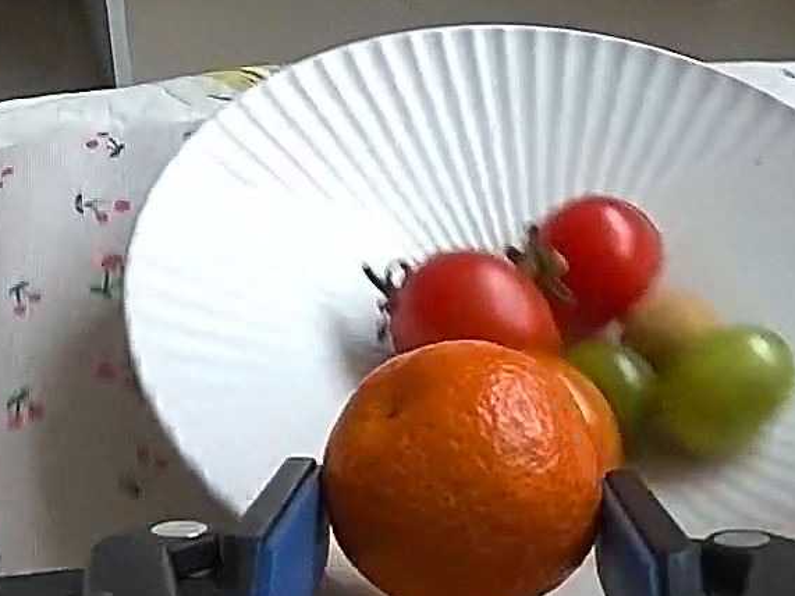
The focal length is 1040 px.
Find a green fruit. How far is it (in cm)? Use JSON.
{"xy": [727, 380], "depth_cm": 22.9}
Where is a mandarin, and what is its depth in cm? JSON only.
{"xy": [464, 468], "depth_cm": 13.5}
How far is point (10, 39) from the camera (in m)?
0.990
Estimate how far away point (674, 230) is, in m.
0.299
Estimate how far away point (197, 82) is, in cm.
36.1
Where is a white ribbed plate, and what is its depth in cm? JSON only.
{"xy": [410, 142], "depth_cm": 30.1}
